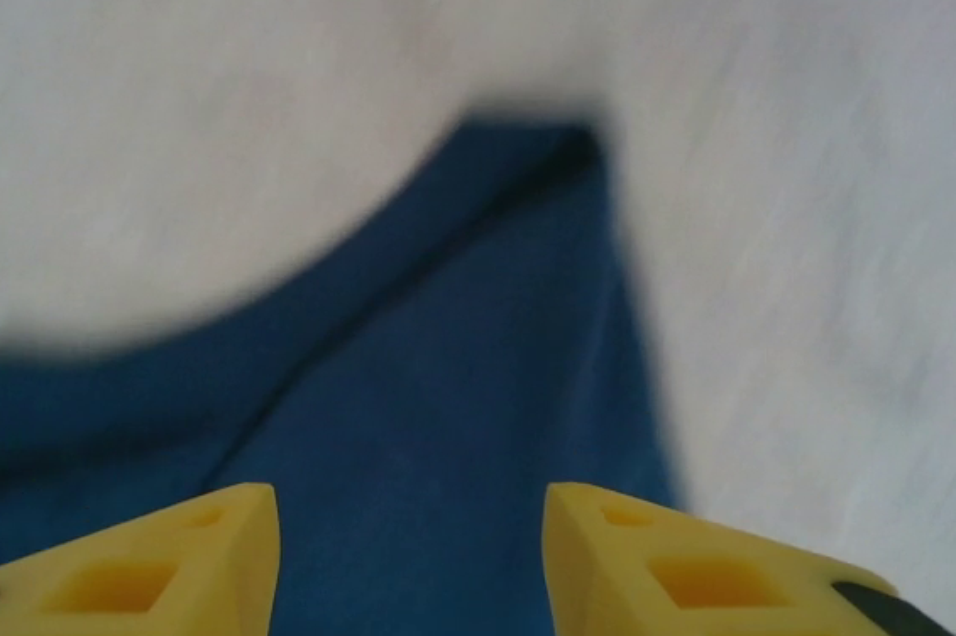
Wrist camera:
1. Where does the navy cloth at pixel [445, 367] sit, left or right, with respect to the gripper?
Right
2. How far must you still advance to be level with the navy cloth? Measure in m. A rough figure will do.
0.10 m
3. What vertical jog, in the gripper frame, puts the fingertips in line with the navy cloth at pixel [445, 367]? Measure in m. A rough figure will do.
Down 0.04 m
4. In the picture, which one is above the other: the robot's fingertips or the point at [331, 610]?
The robot's fingertips
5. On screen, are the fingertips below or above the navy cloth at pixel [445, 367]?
Below
